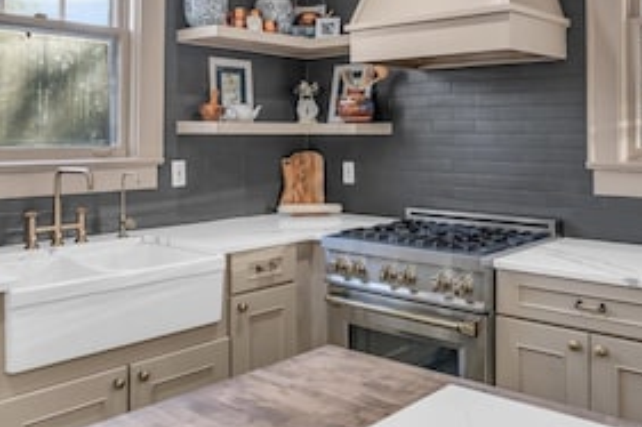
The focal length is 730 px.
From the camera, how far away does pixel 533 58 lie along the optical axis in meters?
3.20

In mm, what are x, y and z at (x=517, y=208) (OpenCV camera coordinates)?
(916, -31, 3401)

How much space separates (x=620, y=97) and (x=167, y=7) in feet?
6.90

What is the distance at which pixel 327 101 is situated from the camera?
4.14 metres

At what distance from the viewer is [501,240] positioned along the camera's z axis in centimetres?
312

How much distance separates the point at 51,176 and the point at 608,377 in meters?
2.27

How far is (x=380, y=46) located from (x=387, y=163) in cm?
86

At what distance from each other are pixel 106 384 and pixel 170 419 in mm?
1216

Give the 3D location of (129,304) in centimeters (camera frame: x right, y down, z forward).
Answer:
(-66, 30, 255)

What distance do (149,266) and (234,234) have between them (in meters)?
0.68

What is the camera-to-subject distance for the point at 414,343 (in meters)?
3.02

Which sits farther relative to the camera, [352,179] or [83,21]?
[352,179]

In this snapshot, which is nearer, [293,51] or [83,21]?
[83,21]

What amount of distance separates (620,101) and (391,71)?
48.2 inches

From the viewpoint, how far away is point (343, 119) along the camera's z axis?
3.85m

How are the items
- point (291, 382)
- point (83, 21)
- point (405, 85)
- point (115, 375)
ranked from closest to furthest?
point (291, 382) → point (115, 375) → point (83, 21) → point (405, 85)

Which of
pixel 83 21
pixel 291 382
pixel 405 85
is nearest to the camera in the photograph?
pixel 291 382

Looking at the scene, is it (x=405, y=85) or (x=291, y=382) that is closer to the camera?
(x=291, y=382)

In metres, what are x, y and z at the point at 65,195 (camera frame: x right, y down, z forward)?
(-1.08, -0.09, 3.09)

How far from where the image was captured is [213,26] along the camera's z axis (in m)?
3.34

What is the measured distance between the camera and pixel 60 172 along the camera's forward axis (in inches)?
116

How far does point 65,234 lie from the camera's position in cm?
312

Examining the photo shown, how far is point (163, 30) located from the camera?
11.1 feet
